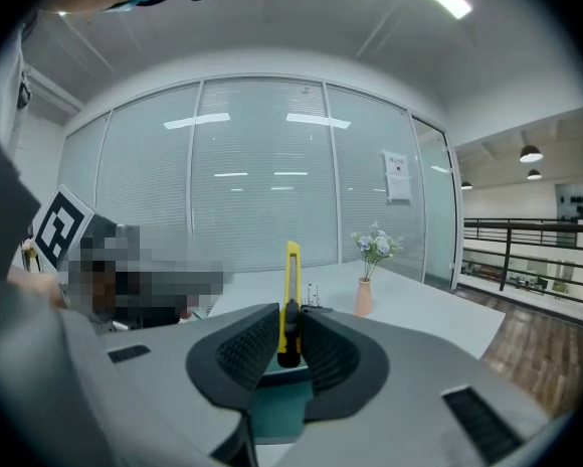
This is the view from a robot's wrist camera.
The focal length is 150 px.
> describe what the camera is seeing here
A gripper with black jaws holds a yellow utility-knife-like tool above a surface in a bright office, with a flower vase on a white table, blinds behind glass panels, and a railing off to the right.
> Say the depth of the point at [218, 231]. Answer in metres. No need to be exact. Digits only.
1.04
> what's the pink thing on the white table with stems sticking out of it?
It's a vase holding a bunch of pale flowers.
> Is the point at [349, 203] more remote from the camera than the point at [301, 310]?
yes
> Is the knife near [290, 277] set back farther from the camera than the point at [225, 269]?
no
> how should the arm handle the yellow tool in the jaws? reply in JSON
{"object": "yellow tool resembling a utility knife", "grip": "firm, on the handle", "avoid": "touching any blade edge or pointing it at people", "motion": "slow and steady"}
